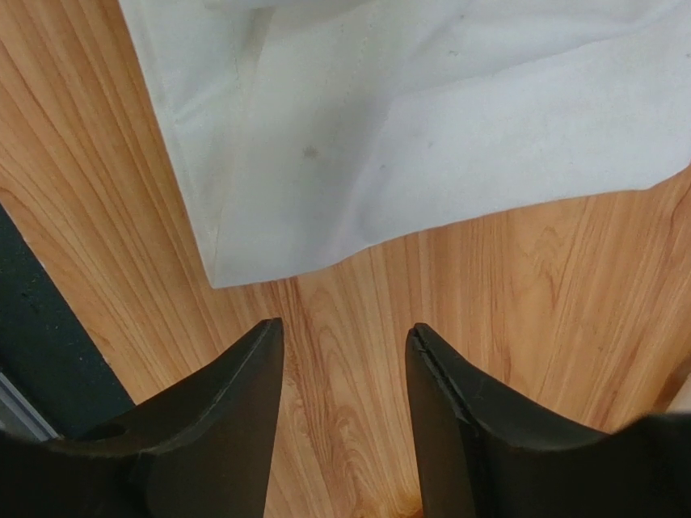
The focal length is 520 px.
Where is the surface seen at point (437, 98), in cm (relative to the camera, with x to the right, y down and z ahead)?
(2.8, -4.8, 15.8)

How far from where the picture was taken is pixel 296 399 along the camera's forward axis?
8.79 inches

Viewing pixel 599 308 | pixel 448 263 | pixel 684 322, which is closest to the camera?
pixel 448 263

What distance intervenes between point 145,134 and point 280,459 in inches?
6.72

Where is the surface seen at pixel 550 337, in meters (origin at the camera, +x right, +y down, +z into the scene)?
(0.106, 0.041, 0.268)

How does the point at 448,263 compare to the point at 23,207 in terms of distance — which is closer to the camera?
the point at 23,207

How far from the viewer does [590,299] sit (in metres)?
0.260

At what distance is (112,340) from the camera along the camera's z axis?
0.558 feet

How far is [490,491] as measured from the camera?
0.196 feet

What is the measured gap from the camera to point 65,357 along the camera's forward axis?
18.9 cm

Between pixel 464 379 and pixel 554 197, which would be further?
pixel 554 197

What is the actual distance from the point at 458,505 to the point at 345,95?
0.094 meters

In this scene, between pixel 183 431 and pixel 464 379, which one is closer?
pixel 183 431

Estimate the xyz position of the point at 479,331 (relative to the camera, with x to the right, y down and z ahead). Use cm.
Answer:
(6.2, 3.4, 24.2)

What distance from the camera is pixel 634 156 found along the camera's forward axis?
173mm

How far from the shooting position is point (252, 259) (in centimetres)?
15.7

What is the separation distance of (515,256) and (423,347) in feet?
0.379

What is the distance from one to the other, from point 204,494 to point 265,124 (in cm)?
9.3

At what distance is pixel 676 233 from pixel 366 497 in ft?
0.716

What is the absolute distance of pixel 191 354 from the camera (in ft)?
0.610

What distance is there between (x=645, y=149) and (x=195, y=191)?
14.5 cm

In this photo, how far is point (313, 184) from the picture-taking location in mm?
144

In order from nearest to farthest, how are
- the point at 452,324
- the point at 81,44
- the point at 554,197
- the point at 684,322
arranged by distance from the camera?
1. the point at 81,44
2. the point at 554,197
3. the point at 452,324
4. the point at 684,322
